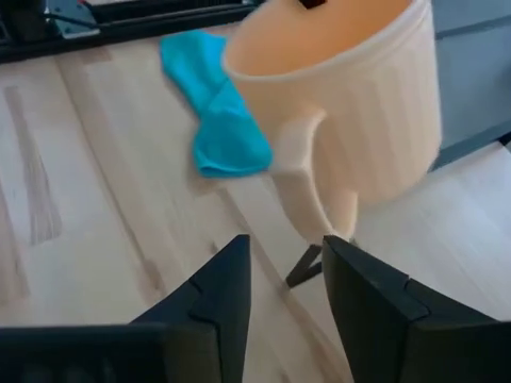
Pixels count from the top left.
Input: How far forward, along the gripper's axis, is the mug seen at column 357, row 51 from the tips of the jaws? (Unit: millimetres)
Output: Close to 22 millimetres.
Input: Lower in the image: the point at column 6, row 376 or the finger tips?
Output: The point at column 6, row 376 is lower in the image.
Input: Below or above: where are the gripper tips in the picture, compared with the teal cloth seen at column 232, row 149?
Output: The gripper tips appear below the teal cloth seen at column 232, row 149 in the picture.
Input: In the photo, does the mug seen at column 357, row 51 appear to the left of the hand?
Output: No.
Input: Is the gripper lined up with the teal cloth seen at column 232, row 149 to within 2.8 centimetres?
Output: No.
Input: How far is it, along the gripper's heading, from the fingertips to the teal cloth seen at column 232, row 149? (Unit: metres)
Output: 0.324 metres.
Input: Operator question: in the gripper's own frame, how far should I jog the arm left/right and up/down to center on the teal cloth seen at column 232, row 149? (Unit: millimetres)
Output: It's 48 millimetres to the left and 48 millimetres down.
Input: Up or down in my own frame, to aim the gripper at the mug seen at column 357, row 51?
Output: For pointing at the mug seen at column 357, row 51, the required vertical shift in the tool frame is up.
